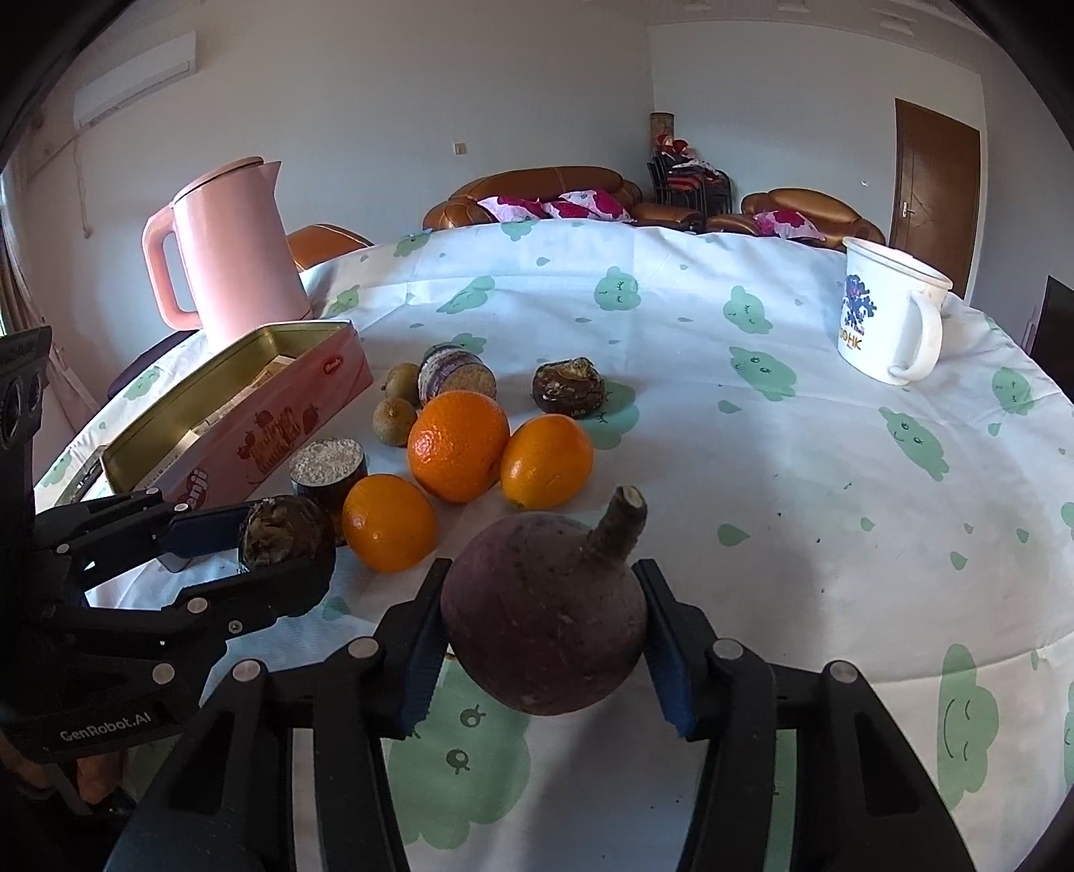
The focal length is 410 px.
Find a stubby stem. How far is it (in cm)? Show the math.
Pixel: (613, 537)
Endpoints: (602, 554), (640, 493)
Size in the image = √((640 − 602)² + (554 − 493)²) = 72 px
Physical size ≈ 1.5 cm
Depth = focal length × physical size / size in the image = 410 × 1.5 / 72 = 8.5 cm
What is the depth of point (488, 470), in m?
0.16
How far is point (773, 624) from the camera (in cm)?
12.0
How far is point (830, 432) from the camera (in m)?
0.19
